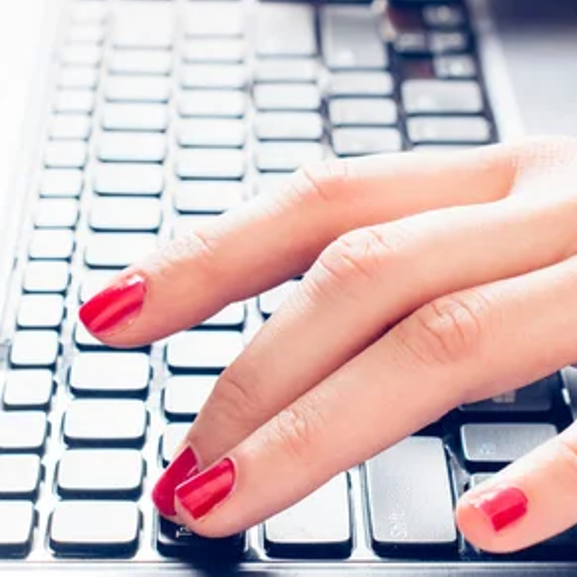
Q1. I'm about to grab the black key near (x=411, y=498). How wide is it? (in millimetres)
A1. 14 mm.

Q2. Could you estimate how far the black key near (x=411, y=498) is from the camera? (in millimetres)
A2. 400 mm.

